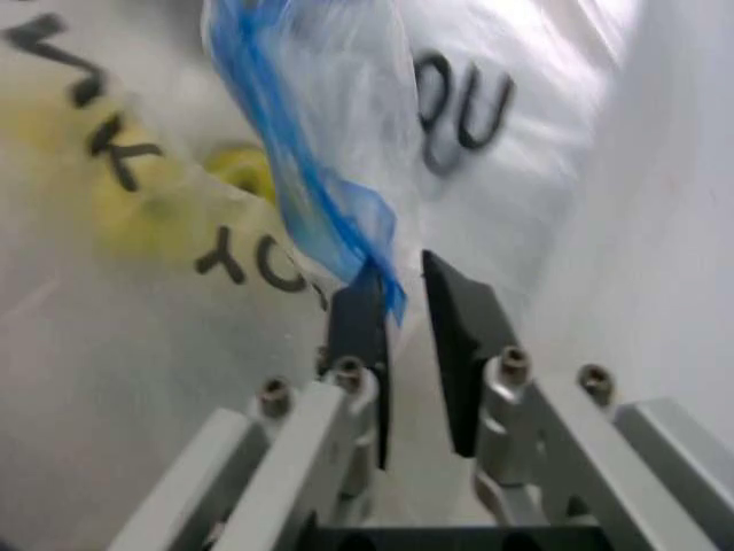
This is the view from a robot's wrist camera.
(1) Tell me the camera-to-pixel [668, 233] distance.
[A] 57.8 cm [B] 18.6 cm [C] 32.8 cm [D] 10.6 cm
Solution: [B] 18.6 cm
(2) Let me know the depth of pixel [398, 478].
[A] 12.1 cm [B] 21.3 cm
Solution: [B] 21.3 cm
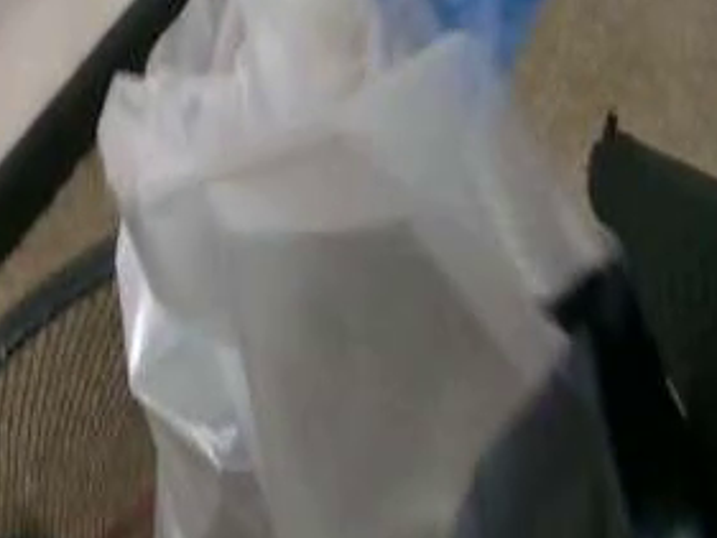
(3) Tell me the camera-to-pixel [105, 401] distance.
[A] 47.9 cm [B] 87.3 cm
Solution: [A] 47.9 cm
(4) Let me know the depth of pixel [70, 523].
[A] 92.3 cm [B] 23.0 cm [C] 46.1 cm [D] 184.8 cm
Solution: [C] 46.1 cm
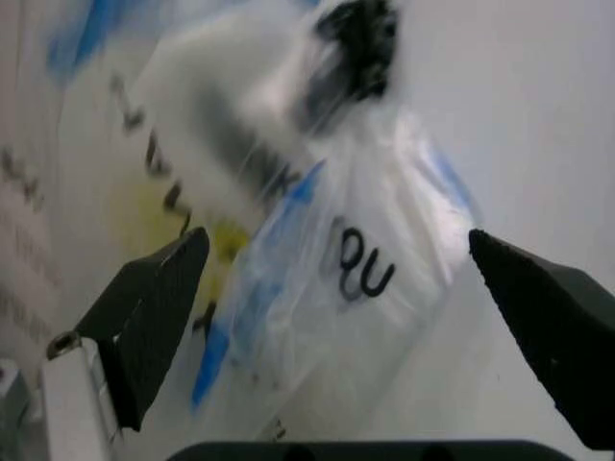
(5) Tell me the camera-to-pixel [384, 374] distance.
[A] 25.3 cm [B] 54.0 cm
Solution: [A] 25.3 cm
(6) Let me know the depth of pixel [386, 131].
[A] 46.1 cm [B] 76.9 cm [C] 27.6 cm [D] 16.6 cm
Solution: [C] 27.6 cm
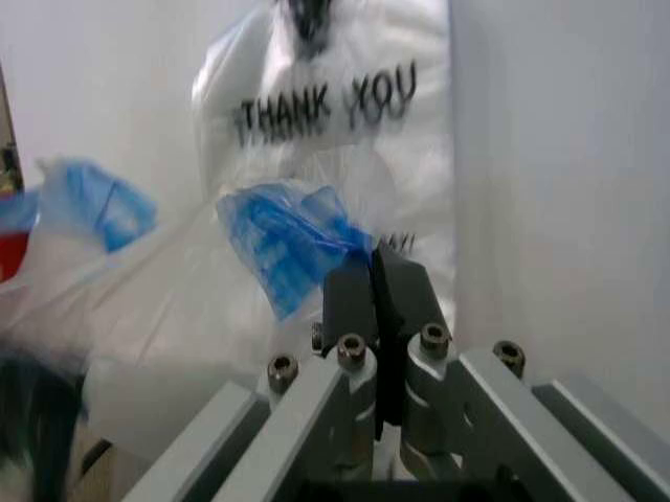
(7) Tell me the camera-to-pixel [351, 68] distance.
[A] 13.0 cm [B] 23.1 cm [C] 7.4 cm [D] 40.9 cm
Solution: [D] 40.9 cm
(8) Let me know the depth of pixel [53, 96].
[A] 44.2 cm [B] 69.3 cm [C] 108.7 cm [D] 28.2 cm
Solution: [B] 69.3 cm
